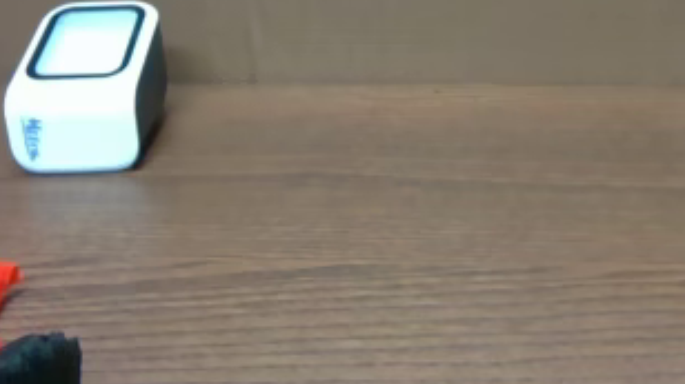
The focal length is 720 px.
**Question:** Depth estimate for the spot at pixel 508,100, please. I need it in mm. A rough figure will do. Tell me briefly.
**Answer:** Depth: 587 millimeters.

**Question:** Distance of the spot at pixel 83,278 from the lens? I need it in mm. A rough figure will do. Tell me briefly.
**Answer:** Close to 426 millimeters.

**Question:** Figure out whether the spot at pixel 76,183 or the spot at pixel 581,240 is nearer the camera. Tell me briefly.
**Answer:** The spot at pixel 581,240 is closer to the camera.

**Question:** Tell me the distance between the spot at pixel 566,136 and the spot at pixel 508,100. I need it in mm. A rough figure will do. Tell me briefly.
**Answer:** 75 millimeters or so.

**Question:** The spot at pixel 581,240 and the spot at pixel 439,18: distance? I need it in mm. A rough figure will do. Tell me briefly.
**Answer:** Roughly 254 millimeters.

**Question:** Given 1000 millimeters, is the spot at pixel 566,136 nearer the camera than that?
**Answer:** Yes

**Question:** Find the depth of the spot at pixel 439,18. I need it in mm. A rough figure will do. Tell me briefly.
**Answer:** Maybe 593 millimeters.

